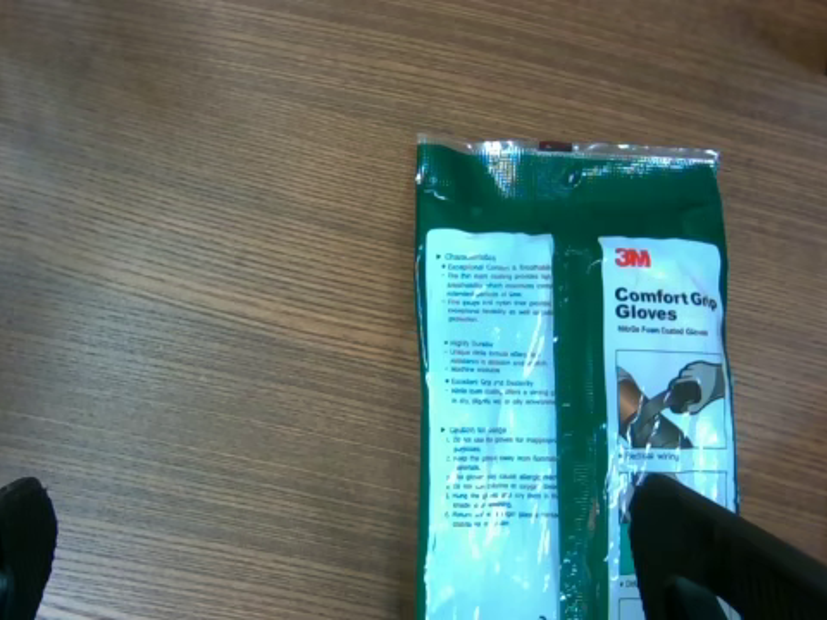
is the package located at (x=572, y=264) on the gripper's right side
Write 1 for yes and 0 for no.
1
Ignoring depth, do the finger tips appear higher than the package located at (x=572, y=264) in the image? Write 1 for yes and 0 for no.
0
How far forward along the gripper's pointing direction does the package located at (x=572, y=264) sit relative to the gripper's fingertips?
About 14.5 centimetres
